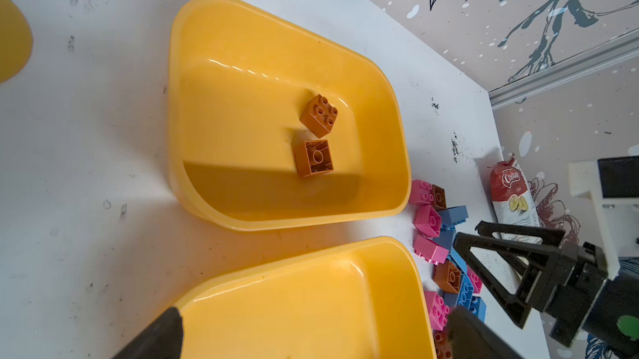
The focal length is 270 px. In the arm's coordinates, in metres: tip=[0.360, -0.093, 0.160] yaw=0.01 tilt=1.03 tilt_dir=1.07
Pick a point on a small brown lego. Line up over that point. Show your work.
Small brown lego: pixel (320, 115)
Spot straight below the gripper: (190, 298)
Error right in the picture ≈ 0.100 m
Error up in the picture ≈ 0.165 m
Picture right, in the arm's axes = (cos(yaw), sin(yaw)) = (cos(0.01), sin(0.01)) = (1.000, 0.010)
Picture up, in the arm's axes = (-sin(yaw), cos(yaw)) = (-0.010, 1.000)
Move = error right × picture right + error up × picture up = 0.100 × (1.000, 0.010) + 0.165 × (-0.010, 1.000) = (0.098, 0.166) m
Target = tip + move = (0.360, -0.093) + (0.098, 0.166) = (0.458, 0.073) m
Distance to move = √(0.098² + 0.166²) = 0.193 m
Lined up before the move (within 0.02 m)? 0.193 ≥ 0.02, so no
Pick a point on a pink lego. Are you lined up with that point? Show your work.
Pink lego: pixel (428, 220)
Spot straight below the gripper: (190, 298)
Error right in the picture ≈ 0.305 m
Error up in the picture ≈ 0.084 m
Picture right, in the arm's axes = (cos(yaw), sin(yaw)) = (cos(0.01), sin(0.01)) = (1.000, 0.010)
Picture up, in the arm's axes = (-sin(yaw), cos(yaw)) = (-0.010, 1.000)
Move = error right × picture right + error up × picture up = 0.305 × (1.000, 0.010) + 0.084 × (-0.010, 1.000) = (0.304, 0.087) m
Target = tip + move = (0.360, -0.093) + (0.304, 0.087) = (0.664, -0.006) m
Distance to move = √(0.304² + 0.087²) = 0.316 m
Lined up (within 0.02 m)? 0.316 ≥ 0.02, so no
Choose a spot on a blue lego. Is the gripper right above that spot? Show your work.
Blue lego: pixel (455, 215)
Spot straight below the gripper: (190, 298)
Error right in the picture ≈ 0.369 m
Error up in the picture ≈ 0.097 m
Picture right, in the arm's axes = (cos(yaw), sin(yaw)) = (cos(0.01), sin(0.01)) = (1.000, 0.010)
Picture up, in the arm's axes = (-sin(yaw), cos(yaw)) = (-0.010, 1.000)
Move = error right × picture right + error up × picture up = 0.369 × (1.000, 0.010) + 0.097 × (-0.010, 1.000) = (0.368, 0.101) m
Target = tip + move = (0.360, -0.093) + (0.368, 0.101) = (0.728, 0.008) m
Distance to move = √(0.368² + 0.101²) = 0.382 m
Lined up (within 0.02 m)? 0.382 ≥ 0.02, so no
